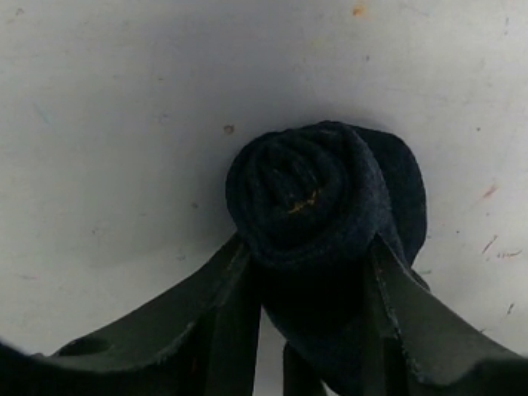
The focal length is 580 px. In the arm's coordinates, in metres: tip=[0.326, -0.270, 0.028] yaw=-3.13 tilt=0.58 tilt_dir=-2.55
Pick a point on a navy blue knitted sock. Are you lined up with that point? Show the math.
Navy blue knitted sock: at (316, 190)
Spot straight below the gripper: (312, 241)
Error right in the image: about -0.001 m
Error up in the image: about 0.018 m
Image right, in the arm's axes = (cos(yaw), sin(yaw)) = (cos(-3.13), sin(-3.13)) = (-1.000, -0.012)
Image up, in the arm's axes = (-sin(yaw), cos(yaw)) = (0.012, -1.000)
Move = error right * image right + error up * image up = -0.001 * (-1.000, -0.012) + 0.018 * (0.012, -1.000) = (0.001, -0.018) m
New position = tip + move = (0.326, -0.270) + (0.001, -0.018) = (0.327, -0.288) m
Distance to move = sqrt(0.001^2 + (-0.018)^2) = 0.018 m
Lined up (within 0.02 m)? 0.018 < 0.02, so yes
